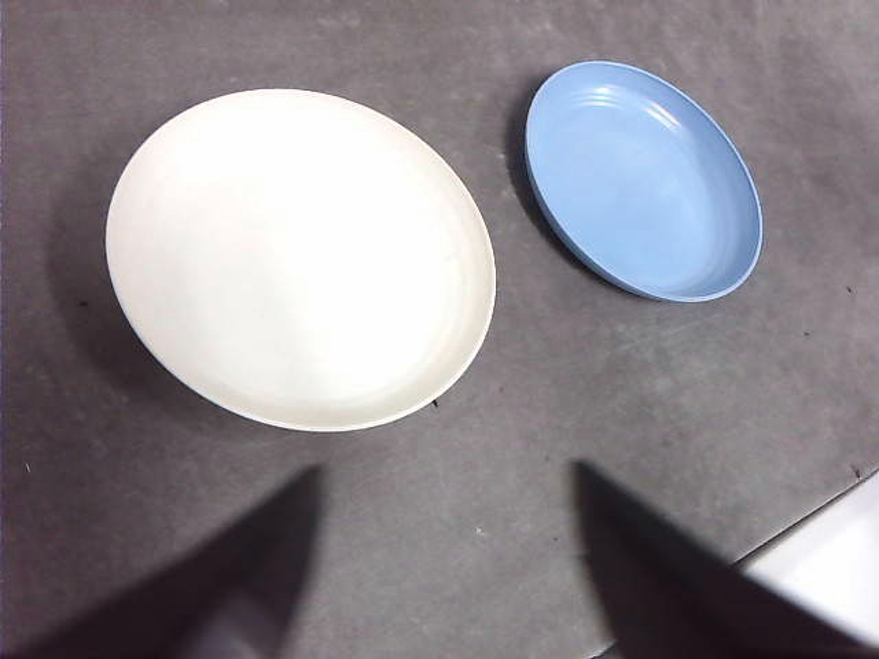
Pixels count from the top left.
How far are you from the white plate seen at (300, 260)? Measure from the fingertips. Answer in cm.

About 24.7 centimeters.

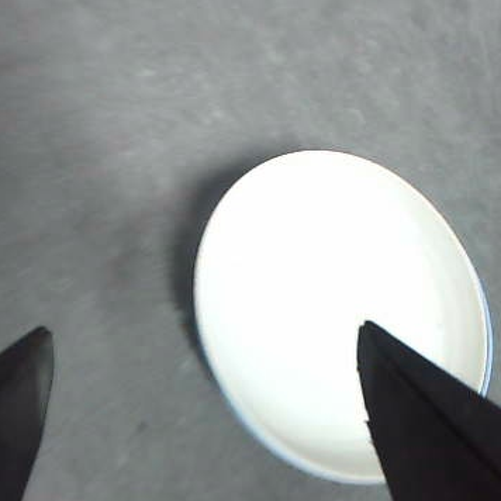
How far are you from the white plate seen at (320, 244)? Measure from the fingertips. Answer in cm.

About 32.2 centimeters.

